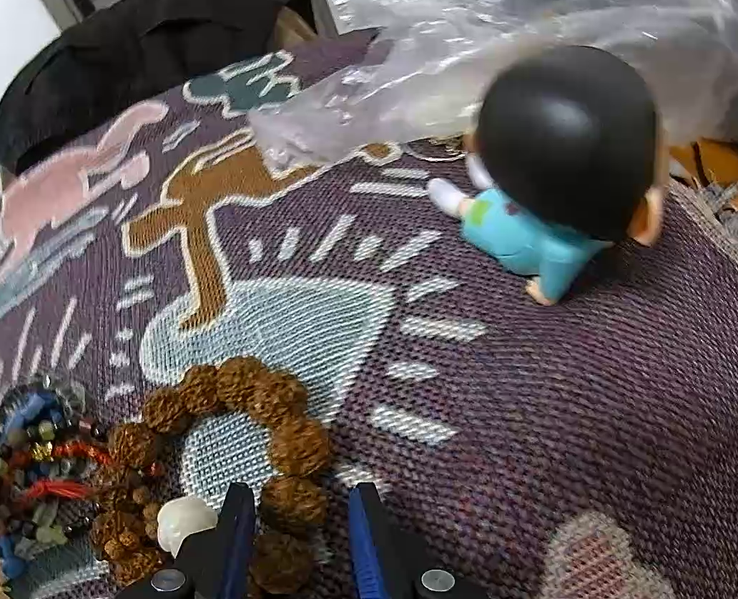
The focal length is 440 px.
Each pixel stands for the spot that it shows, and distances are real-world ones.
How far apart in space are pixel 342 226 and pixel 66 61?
0.57 meters

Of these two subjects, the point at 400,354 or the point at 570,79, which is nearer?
the point at 570,79

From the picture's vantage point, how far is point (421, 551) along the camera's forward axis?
3.29 inches

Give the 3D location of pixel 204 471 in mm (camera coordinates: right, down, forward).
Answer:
(-57, 59, 137)

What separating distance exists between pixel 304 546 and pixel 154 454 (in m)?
0.07

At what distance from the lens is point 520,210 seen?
14.6 cm

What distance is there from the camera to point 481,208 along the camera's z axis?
166mm

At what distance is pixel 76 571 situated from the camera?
115mm

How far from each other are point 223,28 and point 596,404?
1.865 feet

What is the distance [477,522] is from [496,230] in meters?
0.10

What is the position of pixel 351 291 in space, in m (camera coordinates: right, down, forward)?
(-0.007, -0.003, 0.178)

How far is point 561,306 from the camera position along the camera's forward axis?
0.502ft

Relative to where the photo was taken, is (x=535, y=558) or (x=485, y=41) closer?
(x=535, y=558)

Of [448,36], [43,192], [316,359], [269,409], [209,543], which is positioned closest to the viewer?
[209,543]

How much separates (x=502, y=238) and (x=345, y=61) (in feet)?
0.96

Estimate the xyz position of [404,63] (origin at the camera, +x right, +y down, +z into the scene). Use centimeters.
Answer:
(1.9, -10.6, 17.8)

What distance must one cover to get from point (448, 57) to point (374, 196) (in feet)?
0.27

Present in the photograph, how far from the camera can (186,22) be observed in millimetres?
463

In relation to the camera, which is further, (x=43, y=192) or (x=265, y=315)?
(x=43, y=192)

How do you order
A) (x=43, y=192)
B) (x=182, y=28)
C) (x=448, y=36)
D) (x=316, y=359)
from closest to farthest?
1. (x=316, y=359)
2. (x=448, y=36)
3. (x=43, y=192)
4. (x=182, y=28)

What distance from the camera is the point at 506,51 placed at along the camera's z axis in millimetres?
151

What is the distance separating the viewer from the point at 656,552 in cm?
9.1

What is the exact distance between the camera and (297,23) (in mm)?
527
